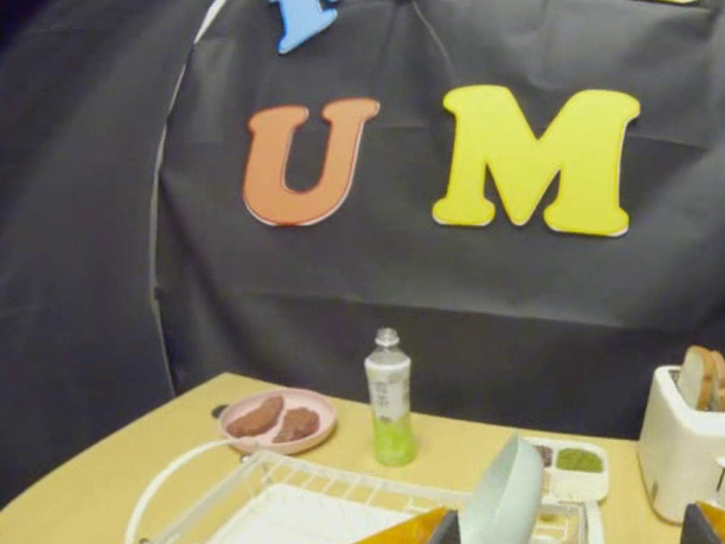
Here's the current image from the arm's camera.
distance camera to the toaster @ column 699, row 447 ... 13 in
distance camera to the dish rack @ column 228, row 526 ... 18 in
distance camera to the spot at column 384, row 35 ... 33 in
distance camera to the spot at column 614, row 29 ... 25 in
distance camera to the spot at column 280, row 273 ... 37 in
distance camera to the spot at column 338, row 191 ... 35 in
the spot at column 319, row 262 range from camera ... 36 in
